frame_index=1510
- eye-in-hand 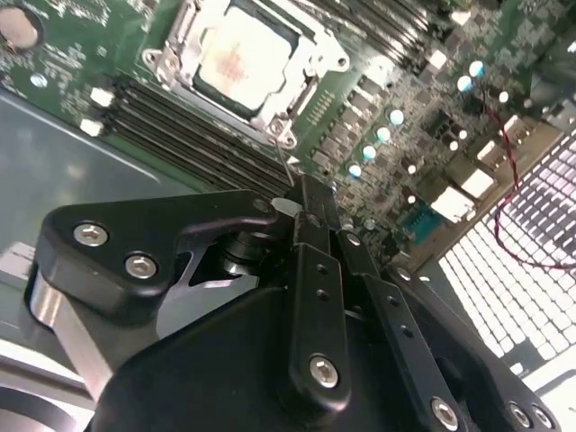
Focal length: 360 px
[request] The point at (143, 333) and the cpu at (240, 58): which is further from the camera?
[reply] The cpu at (240, 58) is deeper.
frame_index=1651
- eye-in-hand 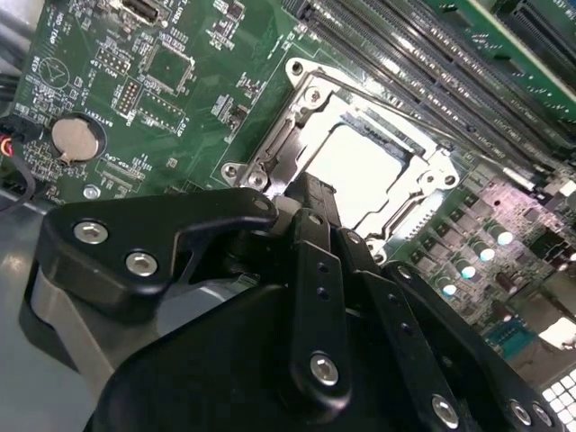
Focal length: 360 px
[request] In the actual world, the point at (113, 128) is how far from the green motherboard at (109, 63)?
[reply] Somewhere around 2.8cm.
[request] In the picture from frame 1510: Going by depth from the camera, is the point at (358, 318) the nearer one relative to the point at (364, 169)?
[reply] yep
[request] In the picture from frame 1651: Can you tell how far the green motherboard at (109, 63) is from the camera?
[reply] Maybe 15.1cm.
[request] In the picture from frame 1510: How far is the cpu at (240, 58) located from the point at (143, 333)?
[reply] That's roughly 17.0cm.
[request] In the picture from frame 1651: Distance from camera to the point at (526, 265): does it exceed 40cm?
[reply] nope
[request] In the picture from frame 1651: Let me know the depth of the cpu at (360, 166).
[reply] 16.8cm, roughly.
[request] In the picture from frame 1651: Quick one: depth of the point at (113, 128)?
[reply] Its depth is about 16.4cm.
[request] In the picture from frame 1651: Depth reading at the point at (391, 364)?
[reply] Its depth is about 7.3cm.
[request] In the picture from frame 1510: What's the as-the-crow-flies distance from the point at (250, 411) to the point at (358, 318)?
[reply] Somewhere around 4.2cm.
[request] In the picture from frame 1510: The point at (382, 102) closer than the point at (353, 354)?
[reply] nope
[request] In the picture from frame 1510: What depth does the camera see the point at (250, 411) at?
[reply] 5.8cm from the camera.
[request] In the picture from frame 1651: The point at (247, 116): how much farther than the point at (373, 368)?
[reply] Something like 8.8cm.
